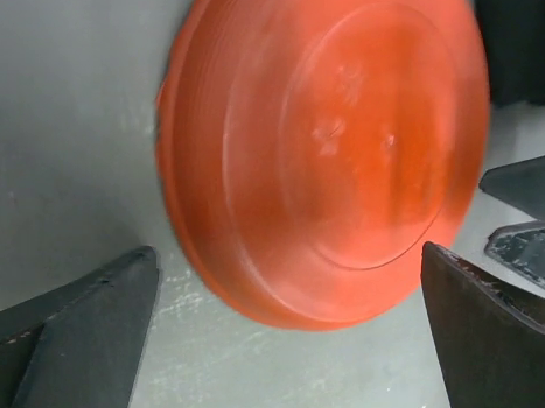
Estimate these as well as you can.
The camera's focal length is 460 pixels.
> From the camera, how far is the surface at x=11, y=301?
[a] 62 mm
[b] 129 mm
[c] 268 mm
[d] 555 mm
b
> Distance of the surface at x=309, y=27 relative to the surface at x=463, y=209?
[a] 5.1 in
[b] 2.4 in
a
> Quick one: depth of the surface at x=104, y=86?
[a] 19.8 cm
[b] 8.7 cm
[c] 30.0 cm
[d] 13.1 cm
d
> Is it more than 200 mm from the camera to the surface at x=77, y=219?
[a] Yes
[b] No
b
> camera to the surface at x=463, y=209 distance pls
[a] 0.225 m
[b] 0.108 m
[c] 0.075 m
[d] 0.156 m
a
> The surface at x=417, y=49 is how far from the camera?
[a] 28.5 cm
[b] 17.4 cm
b
